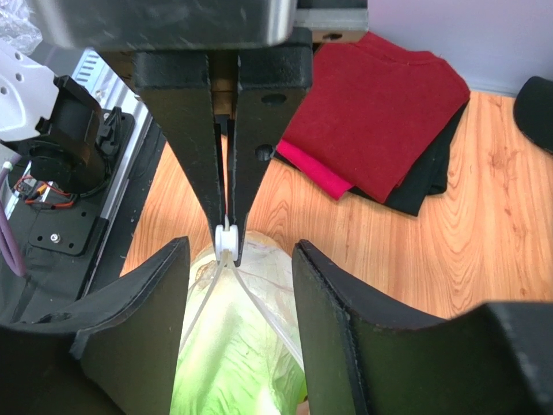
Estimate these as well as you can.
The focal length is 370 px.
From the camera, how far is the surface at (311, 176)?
roughly 45.8 centimetres
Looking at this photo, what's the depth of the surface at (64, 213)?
roughly 42.5 centimetres
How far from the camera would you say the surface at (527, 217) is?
roughly 47.6 centimetres
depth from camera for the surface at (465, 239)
roughly 46.0 centimetres
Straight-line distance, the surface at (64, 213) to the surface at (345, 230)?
roughly 34.0 centimetres
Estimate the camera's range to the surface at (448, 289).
roughly 43.6 centimetres
